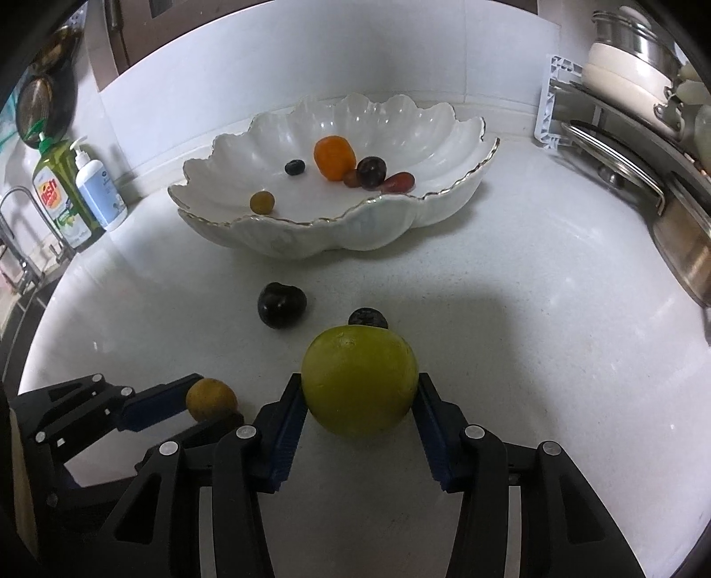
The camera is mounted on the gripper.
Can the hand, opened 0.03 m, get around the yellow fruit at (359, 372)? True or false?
False
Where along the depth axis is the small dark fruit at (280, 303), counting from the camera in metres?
0.150
